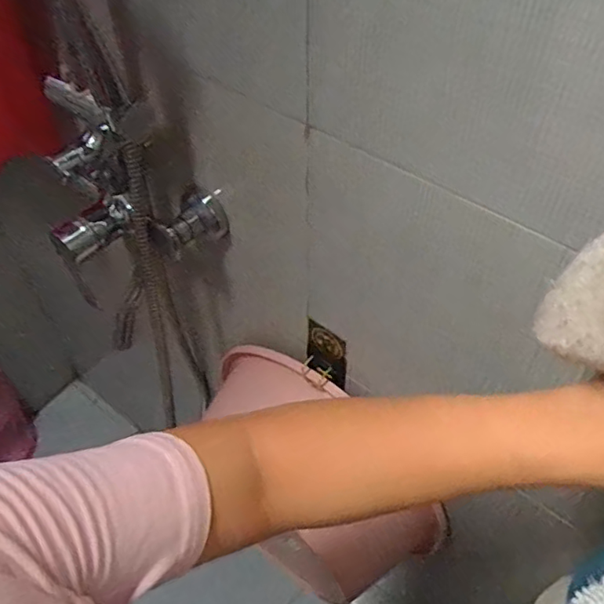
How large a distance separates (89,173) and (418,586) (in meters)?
1.10

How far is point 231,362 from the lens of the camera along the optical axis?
788mm

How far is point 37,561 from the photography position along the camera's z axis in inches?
9.91

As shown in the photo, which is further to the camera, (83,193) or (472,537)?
(472,537)

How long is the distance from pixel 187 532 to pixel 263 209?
15.35 inches

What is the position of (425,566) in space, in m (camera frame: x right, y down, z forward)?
(0.263, 0.564, 1.258)

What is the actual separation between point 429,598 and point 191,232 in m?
1.01

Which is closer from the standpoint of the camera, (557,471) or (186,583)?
(557,471)

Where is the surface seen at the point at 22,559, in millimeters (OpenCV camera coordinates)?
(-116, 107, 244)

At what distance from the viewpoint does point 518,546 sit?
3.967 ft

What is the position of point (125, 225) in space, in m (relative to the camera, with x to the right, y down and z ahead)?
(-0.186, -0.081, 0.623)

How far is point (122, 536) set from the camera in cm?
28.4

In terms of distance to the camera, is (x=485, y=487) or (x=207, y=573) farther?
(x=207, y=573)

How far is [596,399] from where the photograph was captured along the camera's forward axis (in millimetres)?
282

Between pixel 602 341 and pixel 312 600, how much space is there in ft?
4.01

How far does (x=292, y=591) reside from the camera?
4.314 feet

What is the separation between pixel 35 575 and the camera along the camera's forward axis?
0.25 meters

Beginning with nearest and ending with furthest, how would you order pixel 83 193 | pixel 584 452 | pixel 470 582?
pixel 584 452 < pixel 83 193 < pixel 470 582

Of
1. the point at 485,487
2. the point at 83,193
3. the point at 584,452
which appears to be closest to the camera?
the point at 584,452

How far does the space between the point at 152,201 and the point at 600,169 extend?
18.41 inches

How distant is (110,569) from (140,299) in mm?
481

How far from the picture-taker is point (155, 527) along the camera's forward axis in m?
0.29

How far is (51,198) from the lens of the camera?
1.966 feet
